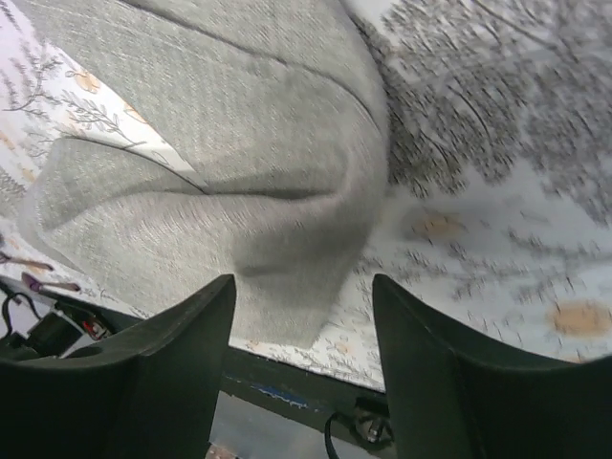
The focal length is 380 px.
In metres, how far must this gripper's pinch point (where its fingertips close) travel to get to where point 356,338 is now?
0.103

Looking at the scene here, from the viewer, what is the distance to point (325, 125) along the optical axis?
0.140m

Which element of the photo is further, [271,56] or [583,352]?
[583,352]

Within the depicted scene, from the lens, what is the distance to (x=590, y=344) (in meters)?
0.152

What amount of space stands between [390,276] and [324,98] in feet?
0.297

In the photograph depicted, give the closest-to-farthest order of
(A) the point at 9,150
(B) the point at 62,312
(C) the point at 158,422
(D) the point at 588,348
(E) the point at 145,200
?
(C) the point at 158,422 → (D) the point at 588,348 → (E) the point at 145,200 → (A) the point at 9,150 → (B) the point at 62,312

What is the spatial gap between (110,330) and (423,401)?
572 millimetres

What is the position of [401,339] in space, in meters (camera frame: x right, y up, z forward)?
(0.026, -0.029, 0.103)

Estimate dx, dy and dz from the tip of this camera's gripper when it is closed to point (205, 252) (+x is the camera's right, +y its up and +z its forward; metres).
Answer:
(-0.047, 0.010, 0.029)

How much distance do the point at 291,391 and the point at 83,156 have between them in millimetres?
267

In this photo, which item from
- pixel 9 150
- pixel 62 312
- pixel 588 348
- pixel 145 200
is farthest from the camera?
pixel 62 312

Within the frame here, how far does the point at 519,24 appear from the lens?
9.5 centimetres

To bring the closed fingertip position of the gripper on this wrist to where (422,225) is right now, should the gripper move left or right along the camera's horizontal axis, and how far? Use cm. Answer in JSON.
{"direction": "right", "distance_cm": 4.9}

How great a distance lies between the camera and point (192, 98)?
6.32 inches

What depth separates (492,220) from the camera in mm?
136

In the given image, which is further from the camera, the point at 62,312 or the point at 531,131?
the point at 62,312

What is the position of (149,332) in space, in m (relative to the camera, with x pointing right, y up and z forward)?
(-0.037, -0.023, 0.088)

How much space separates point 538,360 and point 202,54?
0.146m

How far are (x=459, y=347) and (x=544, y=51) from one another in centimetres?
8.0

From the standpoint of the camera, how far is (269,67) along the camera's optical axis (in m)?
0.135

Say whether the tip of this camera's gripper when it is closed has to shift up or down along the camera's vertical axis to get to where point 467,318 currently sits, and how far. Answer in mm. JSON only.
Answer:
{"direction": "down", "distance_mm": 21}

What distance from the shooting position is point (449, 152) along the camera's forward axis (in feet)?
0.417

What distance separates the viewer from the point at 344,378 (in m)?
0.282

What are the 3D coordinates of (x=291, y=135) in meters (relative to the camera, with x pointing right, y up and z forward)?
(-0.006, 0.039, 0.150)

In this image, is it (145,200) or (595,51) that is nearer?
(595,51)

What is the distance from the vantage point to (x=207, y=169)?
7.37 inches

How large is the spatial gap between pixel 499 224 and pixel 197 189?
0.489ft
